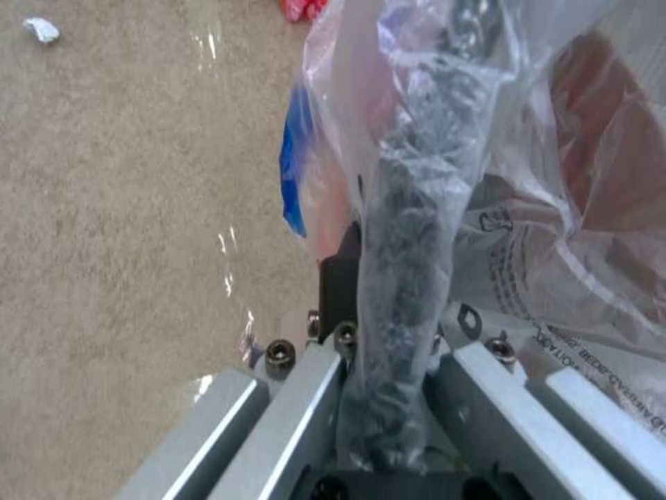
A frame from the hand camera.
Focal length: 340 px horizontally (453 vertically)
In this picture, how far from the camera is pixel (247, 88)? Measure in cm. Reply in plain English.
The estimated depth of pixel (247, 88) from the camera is 47.2 cm.

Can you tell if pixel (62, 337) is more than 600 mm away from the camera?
No

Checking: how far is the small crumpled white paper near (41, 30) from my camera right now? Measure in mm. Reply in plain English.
The small crumpled white paper near (41, 30) is at a depth of 438 mm.

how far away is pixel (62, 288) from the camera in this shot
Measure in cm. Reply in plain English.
The camera sees pixel (62, 288) at a depth of 39.1 cm.

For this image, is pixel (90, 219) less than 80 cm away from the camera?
Yes

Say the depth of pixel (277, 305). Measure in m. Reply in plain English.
Relative to the camera, pixel (277, 305) sits at a depth of 0.424 m.

